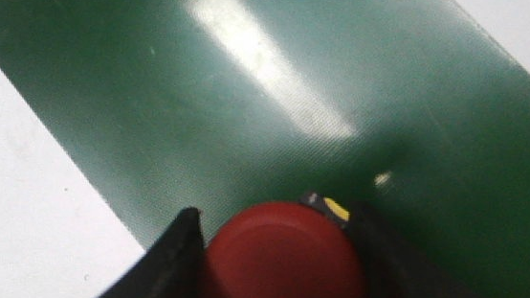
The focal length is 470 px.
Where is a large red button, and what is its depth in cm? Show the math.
Pixel: (283, 291)
Opposite edges: (202, 278), (364, 278)
Apparent span = 364 − 202 = 162 px
Physical span ≈ 3.3 cm
Distance from the camera = focal length × physical span ÷ apparent span = 470 × 3.3 ÷ 162 = 9.6 cm
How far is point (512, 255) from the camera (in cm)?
16.2
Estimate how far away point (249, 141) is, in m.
0.178
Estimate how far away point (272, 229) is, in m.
0.097
